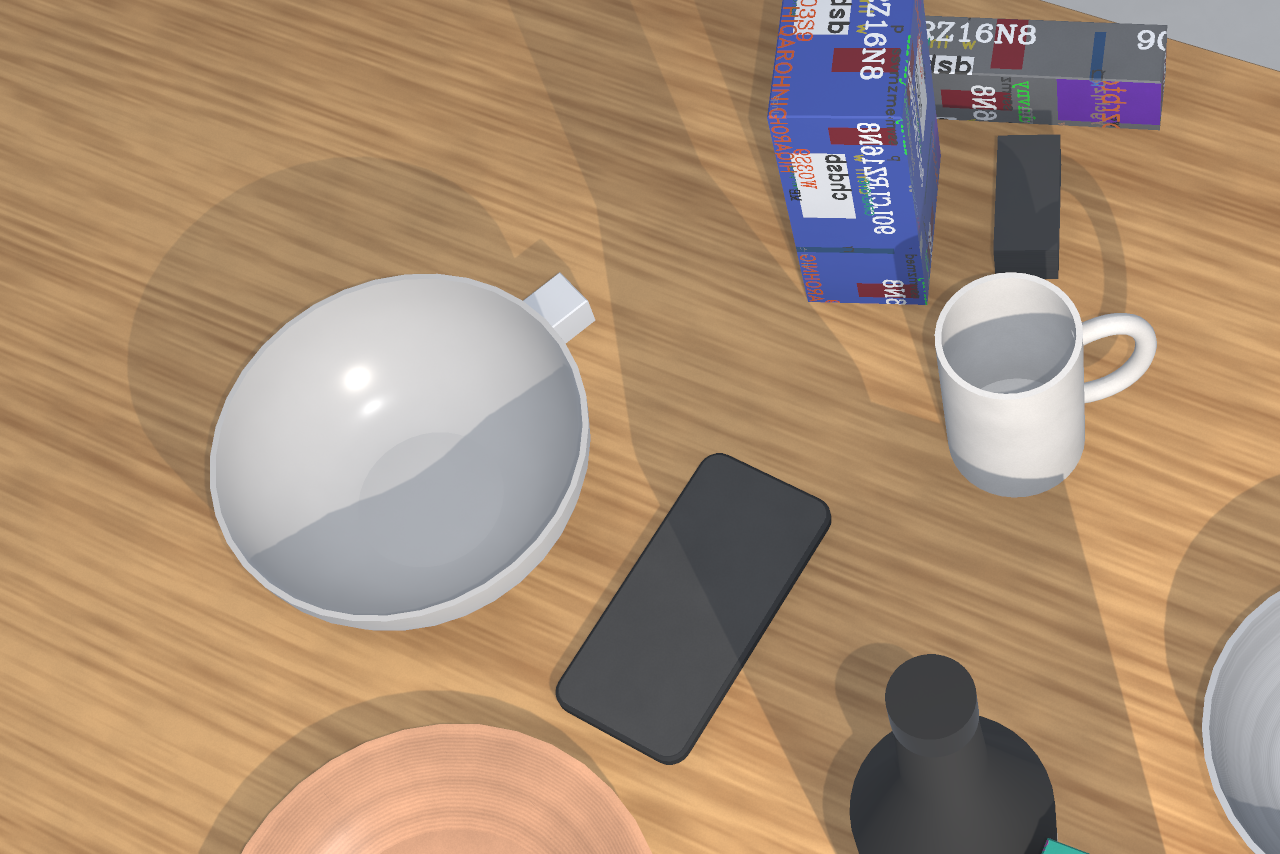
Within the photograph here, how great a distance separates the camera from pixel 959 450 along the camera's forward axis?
1.107 metres

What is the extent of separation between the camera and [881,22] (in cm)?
106.1

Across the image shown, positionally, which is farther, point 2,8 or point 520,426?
point 2,8

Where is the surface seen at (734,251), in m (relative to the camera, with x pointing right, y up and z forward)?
(0.049, 0.092, 1.214)

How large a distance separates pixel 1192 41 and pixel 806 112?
3.275 ft

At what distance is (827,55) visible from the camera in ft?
3.470

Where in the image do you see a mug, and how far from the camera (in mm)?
(1019, 355), 1124 mm

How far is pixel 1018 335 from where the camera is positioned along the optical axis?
43.59 inches

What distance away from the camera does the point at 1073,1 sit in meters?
1.987

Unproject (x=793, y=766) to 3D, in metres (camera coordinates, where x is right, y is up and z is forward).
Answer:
(0.071, -0.158, 1.076)

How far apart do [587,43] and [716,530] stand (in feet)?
1.045

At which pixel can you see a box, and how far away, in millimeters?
[857, 147], 1060 millimeters

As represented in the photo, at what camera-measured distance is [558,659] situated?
1.123 m

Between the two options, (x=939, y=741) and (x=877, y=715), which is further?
(x=877, y=715)

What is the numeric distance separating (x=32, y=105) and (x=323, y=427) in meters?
0.311

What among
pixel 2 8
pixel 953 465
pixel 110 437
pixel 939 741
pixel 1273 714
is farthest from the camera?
pixel 2 8

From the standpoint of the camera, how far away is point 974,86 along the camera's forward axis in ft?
3.926

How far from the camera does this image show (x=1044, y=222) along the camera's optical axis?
1156 mm

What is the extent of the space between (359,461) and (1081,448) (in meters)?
0.363
